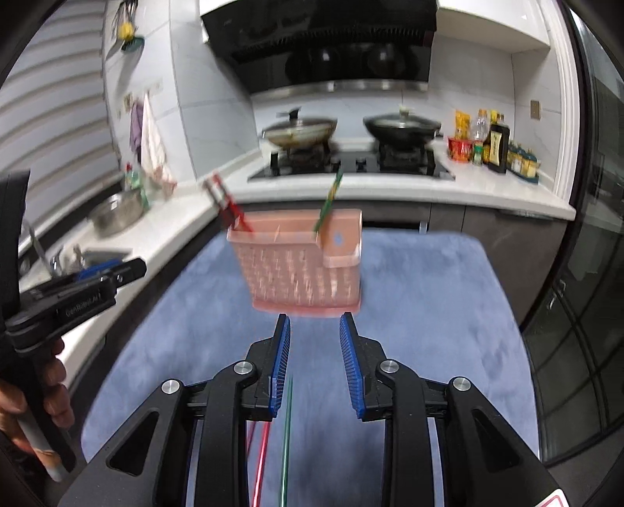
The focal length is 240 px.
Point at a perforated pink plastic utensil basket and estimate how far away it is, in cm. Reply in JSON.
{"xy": [295, 270], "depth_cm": 33.4}
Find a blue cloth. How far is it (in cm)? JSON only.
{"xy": [436, 309], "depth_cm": 35.6}
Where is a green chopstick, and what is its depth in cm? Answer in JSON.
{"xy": [289, 400], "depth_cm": 27.2}
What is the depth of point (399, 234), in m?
0.539
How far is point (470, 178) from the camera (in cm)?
70.2
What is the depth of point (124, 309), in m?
0.412
